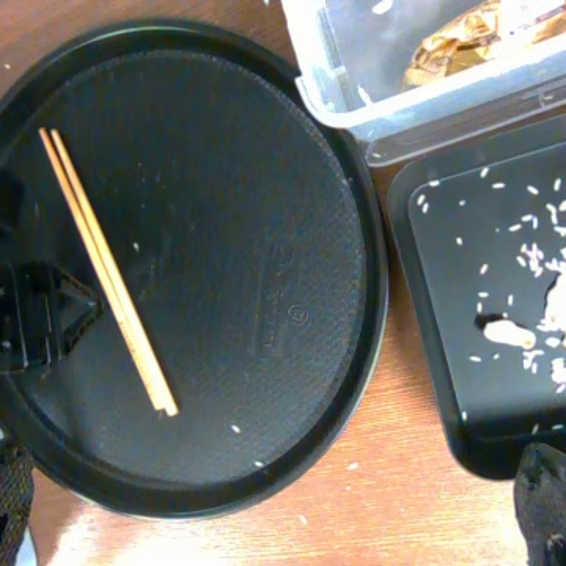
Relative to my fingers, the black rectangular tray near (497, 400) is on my right.
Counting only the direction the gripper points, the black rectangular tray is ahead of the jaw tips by 187 mm.
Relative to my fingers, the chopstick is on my left.
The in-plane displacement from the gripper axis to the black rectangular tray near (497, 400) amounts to 140 mm right and 128 mm down.
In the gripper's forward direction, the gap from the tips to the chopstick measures 306 mm.
